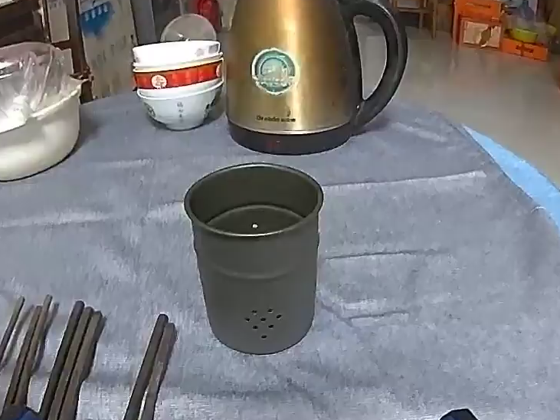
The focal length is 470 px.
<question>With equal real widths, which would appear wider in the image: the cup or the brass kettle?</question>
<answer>the cup</answer>
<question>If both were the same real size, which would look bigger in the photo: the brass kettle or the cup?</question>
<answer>the cup</answer>
